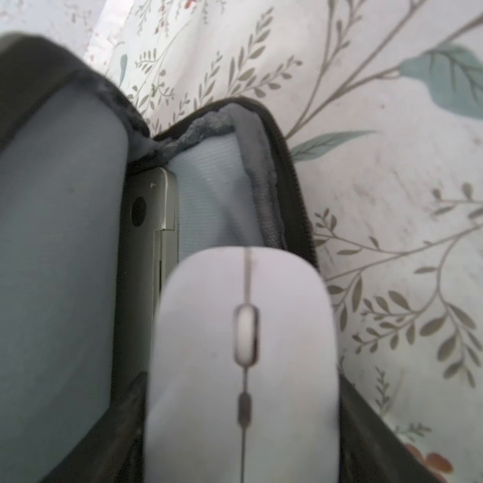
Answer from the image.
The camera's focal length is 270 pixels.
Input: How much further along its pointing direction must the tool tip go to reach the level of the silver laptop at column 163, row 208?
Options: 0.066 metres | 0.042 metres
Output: 0.066 metres
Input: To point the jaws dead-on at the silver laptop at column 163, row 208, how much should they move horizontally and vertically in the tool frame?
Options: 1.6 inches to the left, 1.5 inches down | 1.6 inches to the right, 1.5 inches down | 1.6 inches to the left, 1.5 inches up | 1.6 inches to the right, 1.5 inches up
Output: 1.6 inches to the left, 1.5 inches up
